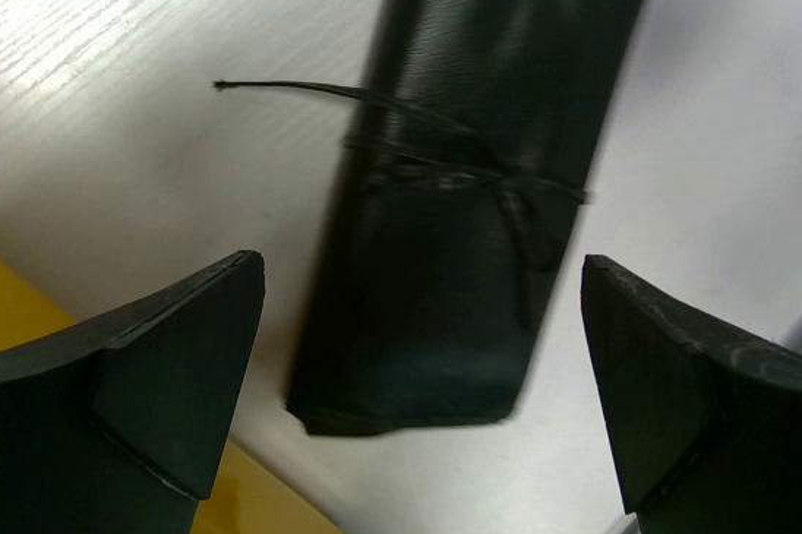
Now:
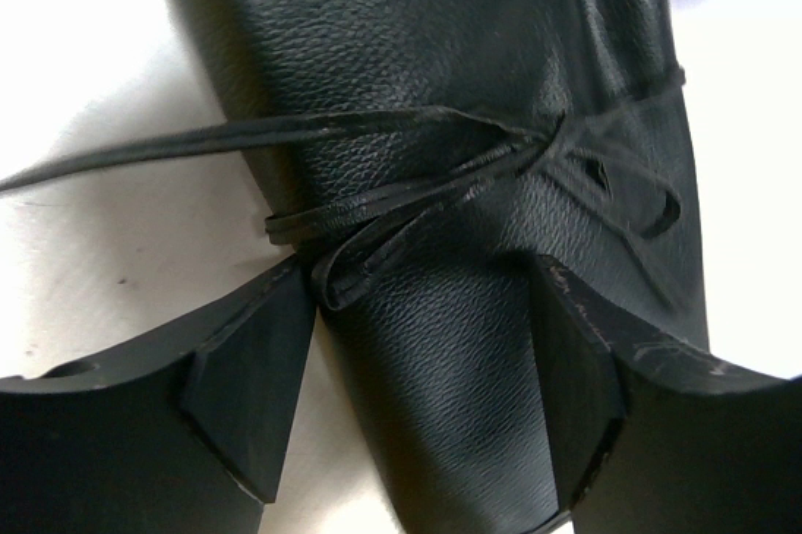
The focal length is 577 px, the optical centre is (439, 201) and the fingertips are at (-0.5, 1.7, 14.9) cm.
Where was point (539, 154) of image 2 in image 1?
[500, 179]
